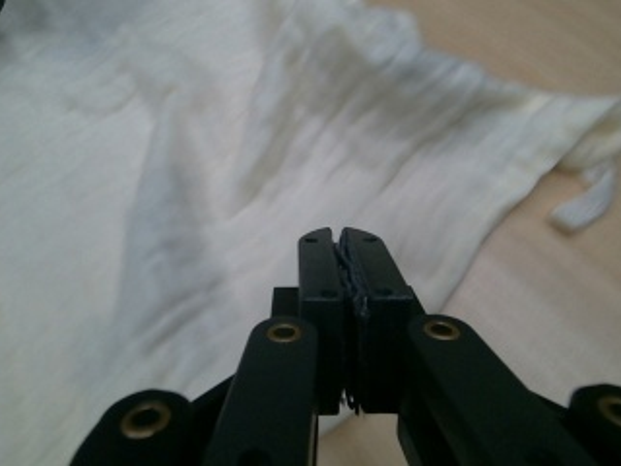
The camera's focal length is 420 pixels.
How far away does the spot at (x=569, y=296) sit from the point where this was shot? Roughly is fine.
141 mm
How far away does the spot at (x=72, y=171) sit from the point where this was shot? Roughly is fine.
172 mm
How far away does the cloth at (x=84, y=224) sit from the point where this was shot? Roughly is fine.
161 mm
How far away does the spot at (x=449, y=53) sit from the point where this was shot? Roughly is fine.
191 mm
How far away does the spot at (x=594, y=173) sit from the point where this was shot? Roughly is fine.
160 mm
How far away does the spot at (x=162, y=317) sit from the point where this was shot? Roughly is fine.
144 mm
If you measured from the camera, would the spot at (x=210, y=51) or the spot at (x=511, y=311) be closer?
The spot at (x=511, y=311)
